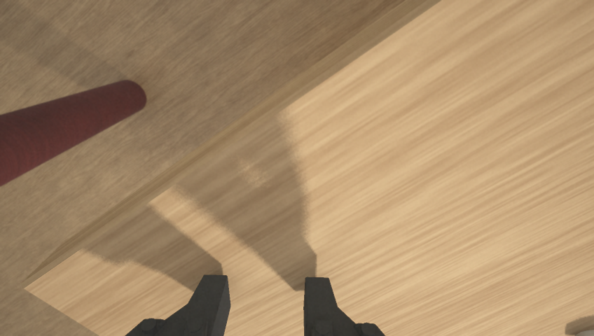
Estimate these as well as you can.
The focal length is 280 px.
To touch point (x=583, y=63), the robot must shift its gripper 11 centimetres to the right, 9 centimetres up and 1 centimetre forward.
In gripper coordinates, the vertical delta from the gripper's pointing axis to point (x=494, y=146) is 6 centimetres up.
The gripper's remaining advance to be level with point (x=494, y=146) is 1 centimetre.
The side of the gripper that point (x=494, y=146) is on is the right.
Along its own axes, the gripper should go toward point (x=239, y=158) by 1 centimetre to the left and 6 centimetres up.
